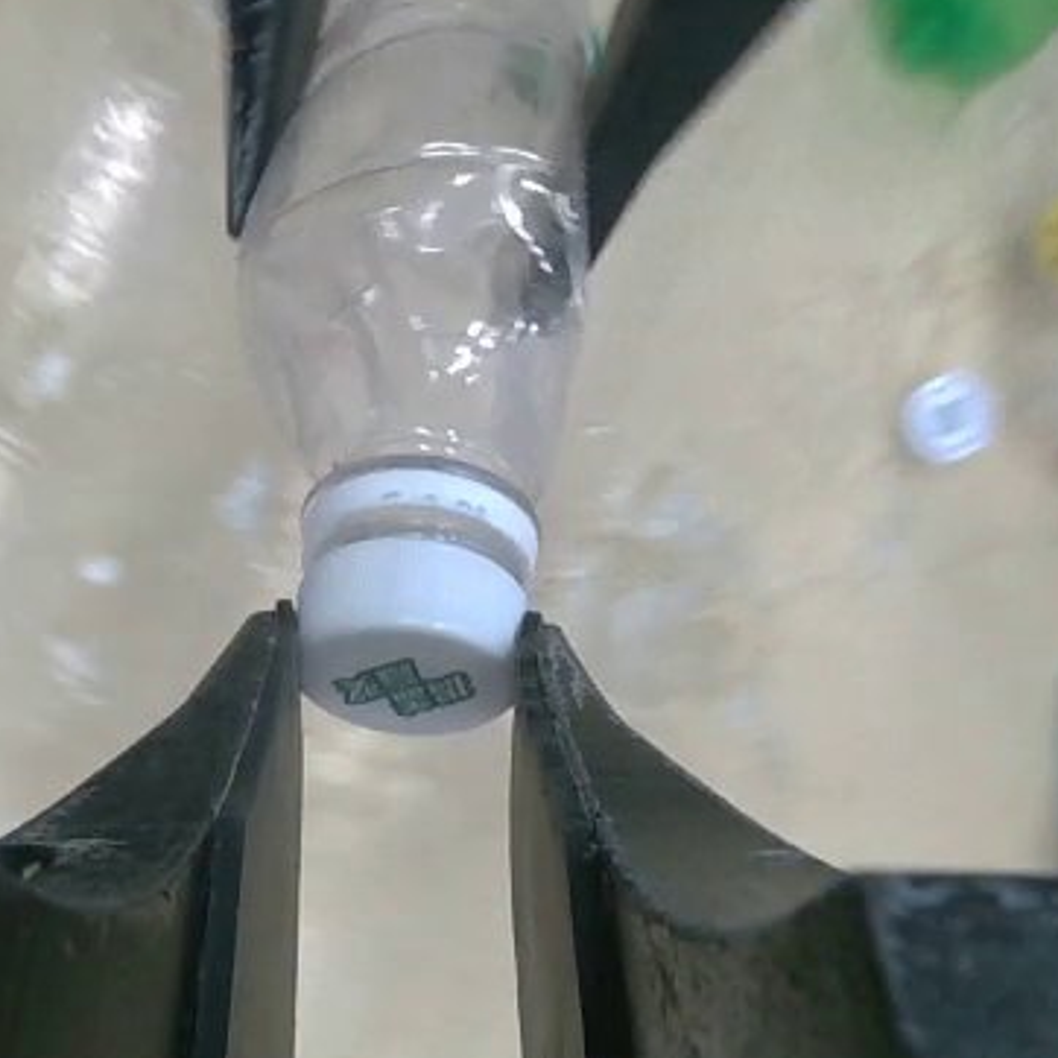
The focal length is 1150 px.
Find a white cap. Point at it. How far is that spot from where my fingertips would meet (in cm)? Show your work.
Where the fingertips would meet: pixel (409, 650), depth ≈ 14.9 cm
White cap: pixel (407, 618), depth ≈ 13.4 cm
Forward = object depth - fingertip depth = 13.4 - 14.9 = -1.5 cm
Right of the fingertips ≈ 0.0 cm
Down from the fingertips ≈ -0.6 cm
Total distance = sqrt(forward^2 + right^2 + down^2) = sqrt((-1.5)^2 + 0.0^2 + (-0.6)^2) = 1.6 cm
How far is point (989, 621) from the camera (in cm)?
39.3
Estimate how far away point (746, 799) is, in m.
0.370
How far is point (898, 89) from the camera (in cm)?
40.8
